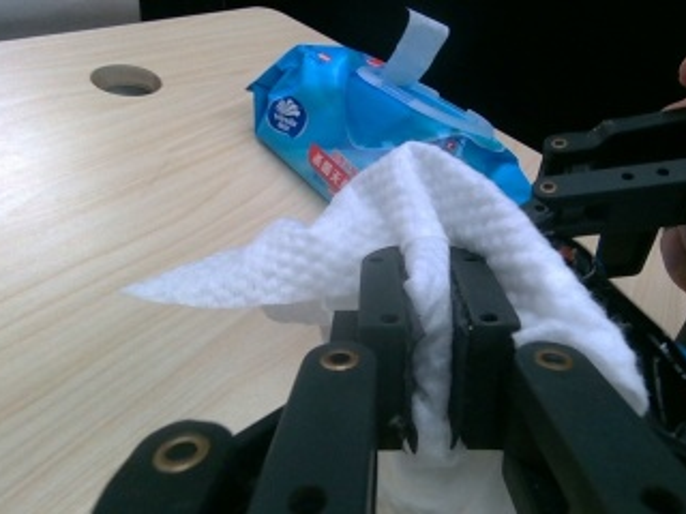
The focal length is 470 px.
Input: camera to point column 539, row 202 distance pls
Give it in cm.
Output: 13.9 centimeters
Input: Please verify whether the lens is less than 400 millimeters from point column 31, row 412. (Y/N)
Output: Y
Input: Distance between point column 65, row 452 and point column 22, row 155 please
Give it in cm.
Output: 19.2 centimeters
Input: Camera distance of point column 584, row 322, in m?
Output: 0.077 meters
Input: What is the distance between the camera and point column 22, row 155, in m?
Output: 0.289 meters
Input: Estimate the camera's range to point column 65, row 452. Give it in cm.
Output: 18.4 centimeters
